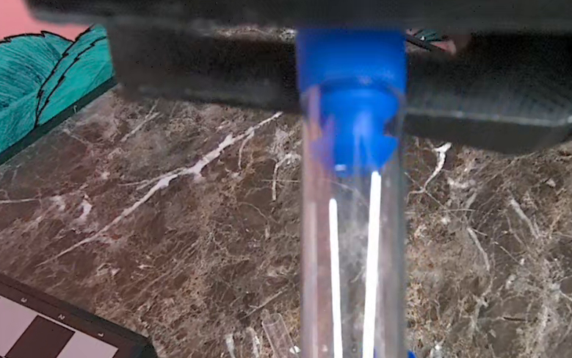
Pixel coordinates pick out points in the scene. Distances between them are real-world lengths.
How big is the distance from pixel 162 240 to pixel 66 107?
0.696 feet

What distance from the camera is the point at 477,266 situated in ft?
1.266

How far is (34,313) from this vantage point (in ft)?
1.152

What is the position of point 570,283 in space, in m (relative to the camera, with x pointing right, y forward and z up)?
(0.230, 0.370, -0.078)

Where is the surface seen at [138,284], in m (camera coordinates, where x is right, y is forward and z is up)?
(-0.114, 0.396, -0.079)

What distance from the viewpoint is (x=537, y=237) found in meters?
0.401

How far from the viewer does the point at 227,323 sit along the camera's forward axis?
36.8cm

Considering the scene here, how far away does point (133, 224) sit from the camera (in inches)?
17.16

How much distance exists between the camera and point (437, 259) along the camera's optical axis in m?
0.393

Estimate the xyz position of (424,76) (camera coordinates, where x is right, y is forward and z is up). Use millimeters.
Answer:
(24, 86, 16)

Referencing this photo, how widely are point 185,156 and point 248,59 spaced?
0.409m

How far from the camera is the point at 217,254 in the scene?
0.409 m

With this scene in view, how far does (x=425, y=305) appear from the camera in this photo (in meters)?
0.366

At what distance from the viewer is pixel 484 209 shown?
0.425 meters
